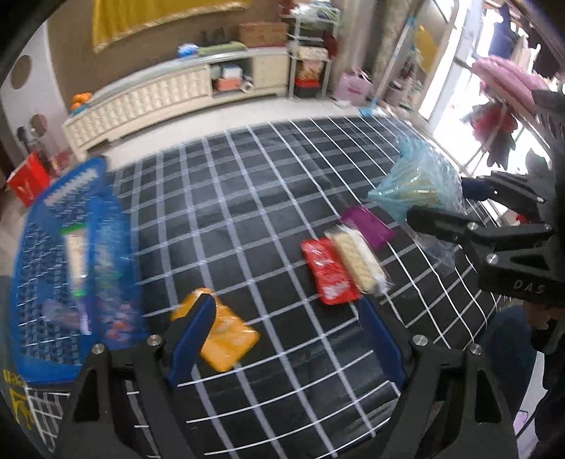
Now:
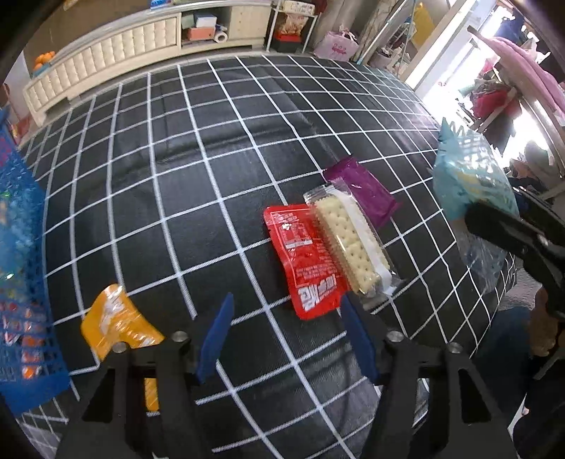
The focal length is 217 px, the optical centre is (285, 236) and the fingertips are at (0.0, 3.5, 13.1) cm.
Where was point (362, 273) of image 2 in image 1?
[364, 278]
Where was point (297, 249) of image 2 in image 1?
[323, 265]
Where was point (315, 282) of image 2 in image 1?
[335, 284]
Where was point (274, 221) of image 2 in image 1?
[307, 249]
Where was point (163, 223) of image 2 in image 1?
[236, 250]
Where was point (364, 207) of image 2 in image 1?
[366, 237]
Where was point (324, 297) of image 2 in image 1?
[341, 293]
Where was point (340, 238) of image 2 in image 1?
[350, 258]
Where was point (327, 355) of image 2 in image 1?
[345, 331]
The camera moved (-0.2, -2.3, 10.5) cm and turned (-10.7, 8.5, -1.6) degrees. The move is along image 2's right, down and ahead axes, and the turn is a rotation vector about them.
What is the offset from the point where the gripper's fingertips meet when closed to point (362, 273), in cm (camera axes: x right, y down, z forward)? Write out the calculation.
In image 1: (364, 278)
Lens distortion: too large to triangulate
Estimated depth ≈ 15.6 cm
Right of the camera ≈ 5.8 cm
Down from the camera ≈ 2.8 cm
Offset = (right, down, depth) - fingertips = (5.8, 2.8, 15.6) - (0.0, 3.5, 13.1) = (5.8, -0.7, 2.5) cm
Between the fingers? no
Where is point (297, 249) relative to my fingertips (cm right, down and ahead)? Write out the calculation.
In image 1: (323, 265)
Lens distortion: small
With the camera's turn undone = (323, 265) rotated by (10.7, -8.5, 1.6) degrees = (290, 225)
Shift in y = 225 - 249 = -24 px
Pixels from centre = 225 - 236 = -11 px
Depth = (focal length · move down - pixels from centre · move ahead) / shift = (217 · (-2.3) - (-11) · 10.5) / (-24) = (-499.1 - (-115.5)) / (-24) = -383.6 / (-24) = 16.0 cm
Right of the camera = (x - centre x) · depth / focal length = (297 - 285) · 16.0 / 217 = 0.9 cm
Down from the camera = (y - centre y) · depth / focal length = (249 - 236) · 16.0 / 217 = 1.0 cm
Offset = (right, down, depth) - fingertips = (0.9, 1.0, 16.0) - (0.0, 3.5, 13.1) = (0.9, -2.5, 2.9) cm
Between the fingers? no
